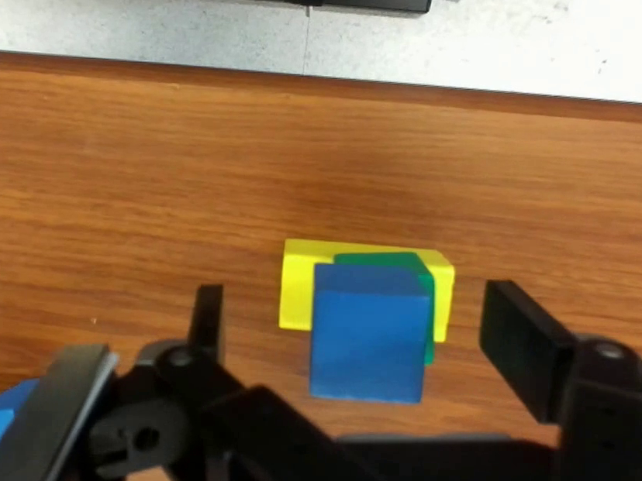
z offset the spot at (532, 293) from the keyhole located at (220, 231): not in view
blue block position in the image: (367, 339)
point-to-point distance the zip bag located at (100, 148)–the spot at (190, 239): not in frame
